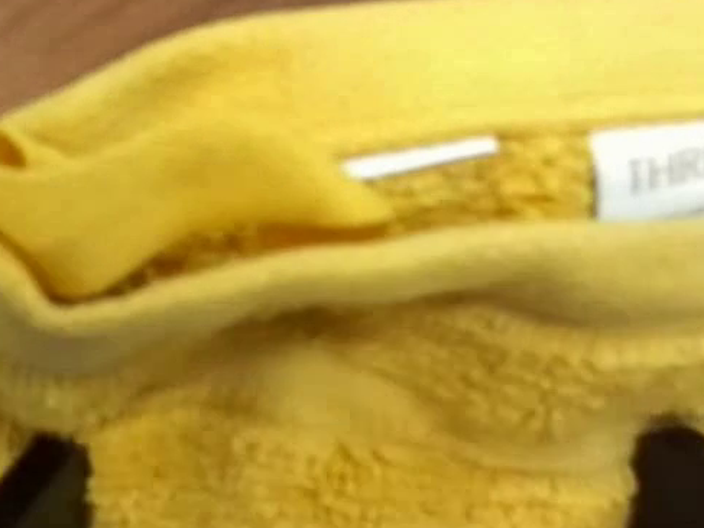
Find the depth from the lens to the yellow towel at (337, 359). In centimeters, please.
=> About 15 cm.
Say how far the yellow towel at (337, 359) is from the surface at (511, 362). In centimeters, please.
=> Estimated: 2 cm.
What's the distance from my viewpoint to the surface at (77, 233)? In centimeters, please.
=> Looks like 14 cm.
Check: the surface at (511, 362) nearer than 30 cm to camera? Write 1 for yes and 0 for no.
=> 1
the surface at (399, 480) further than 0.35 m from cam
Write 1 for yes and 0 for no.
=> 0
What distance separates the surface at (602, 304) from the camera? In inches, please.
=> About 6 in.
